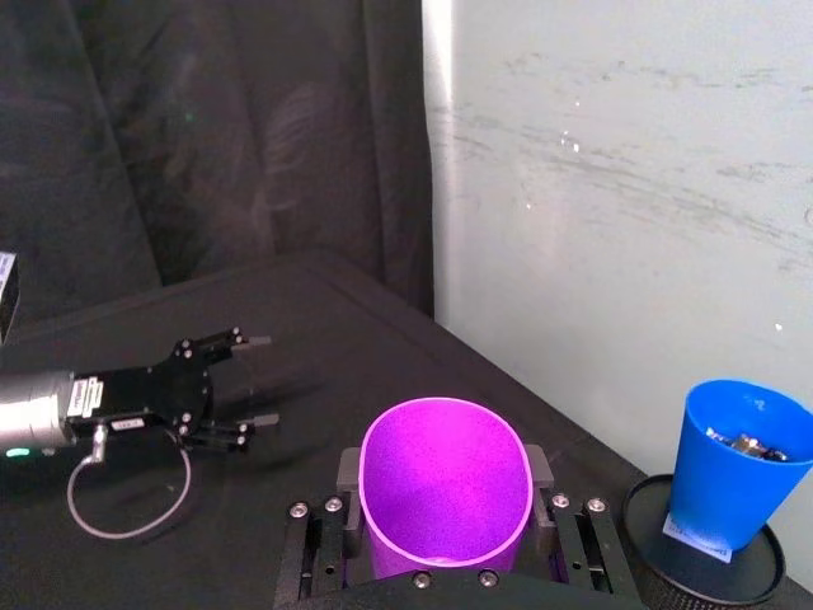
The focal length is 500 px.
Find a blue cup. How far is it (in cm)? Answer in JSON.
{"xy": [727, 492], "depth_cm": 25.3}
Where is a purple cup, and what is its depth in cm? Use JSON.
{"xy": [445, 469], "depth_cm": 17.1}
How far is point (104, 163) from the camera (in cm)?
67.7
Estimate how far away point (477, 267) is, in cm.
102.1
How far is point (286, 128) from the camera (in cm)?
78.7
